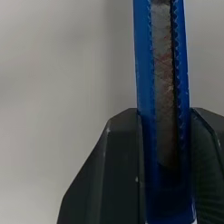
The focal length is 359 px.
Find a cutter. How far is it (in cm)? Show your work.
Position in the image: (159, 47)
Opposite edges: (135, 57), (186, 55)
Span in pixels = √((186 - 135)² + (57 - 55)²) = 51 px
Actual span ≈ 1.4 cm
Depth = focal length × actual span / span in pixels = 359 × 1.4 / 51 = 9.9 cm
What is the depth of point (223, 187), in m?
0.065
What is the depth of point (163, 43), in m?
0.096
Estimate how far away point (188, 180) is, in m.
0.091
